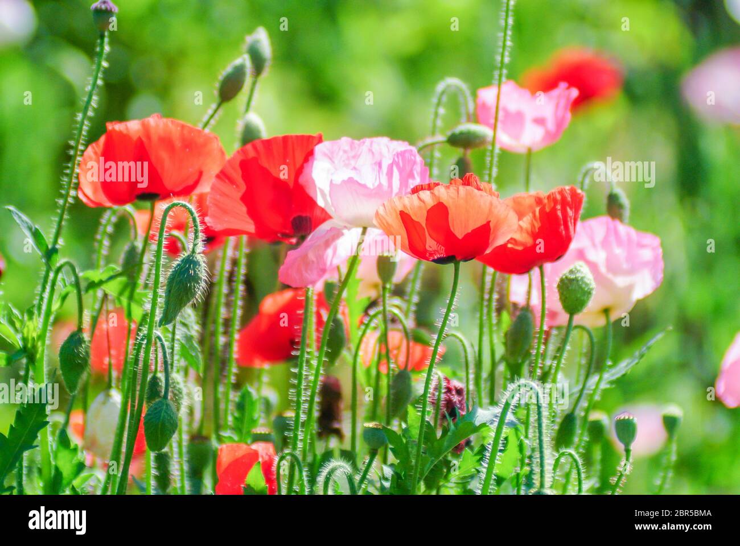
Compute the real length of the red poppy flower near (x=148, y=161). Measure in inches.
2.3 inches

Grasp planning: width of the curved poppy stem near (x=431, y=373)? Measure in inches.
0.1 inches

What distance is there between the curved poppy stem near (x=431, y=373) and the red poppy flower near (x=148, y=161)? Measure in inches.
5.9 inches

